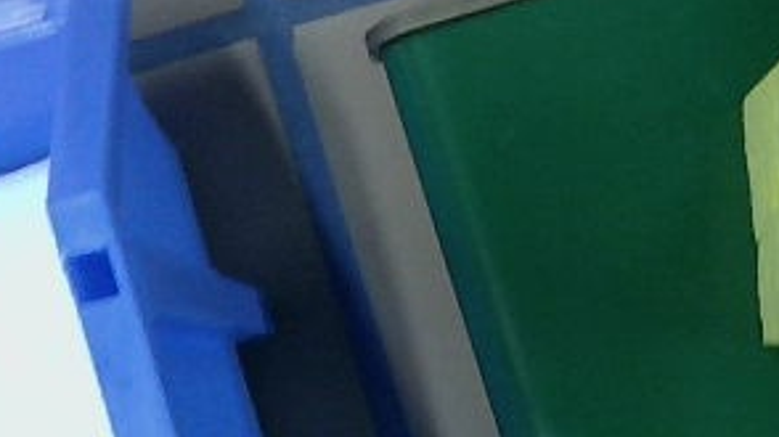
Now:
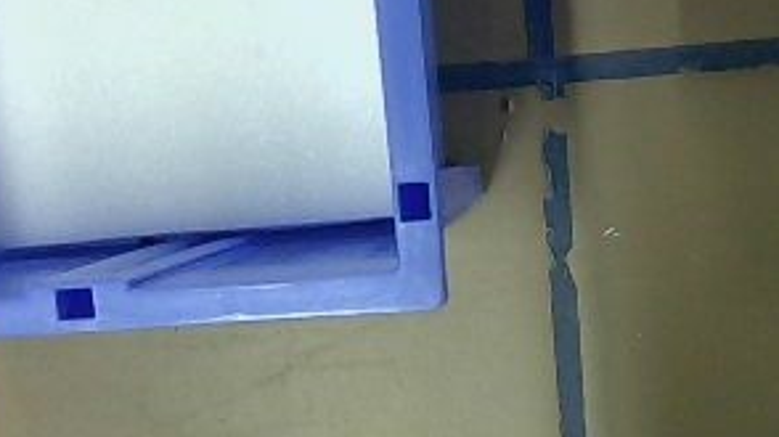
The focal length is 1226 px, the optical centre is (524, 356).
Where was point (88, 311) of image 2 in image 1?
out of view
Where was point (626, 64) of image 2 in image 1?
out of view
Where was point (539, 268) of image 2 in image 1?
out of view
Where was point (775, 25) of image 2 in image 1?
out of view
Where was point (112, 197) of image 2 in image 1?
out of view
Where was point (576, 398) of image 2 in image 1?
out of view
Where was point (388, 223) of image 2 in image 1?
out of view
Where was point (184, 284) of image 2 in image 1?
out of view
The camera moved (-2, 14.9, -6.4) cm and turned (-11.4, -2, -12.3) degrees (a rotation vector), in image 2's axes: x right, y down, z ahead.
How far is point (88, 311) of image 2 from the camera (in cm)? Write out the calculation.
Same point in image 1: out of view, so can't triangulate
Depth ~ 33.6 cm
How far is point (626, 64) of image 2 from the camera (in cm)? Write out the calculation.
Same point in image 1: out of view, so can't triangulate
Depth ~ 45.5 cm
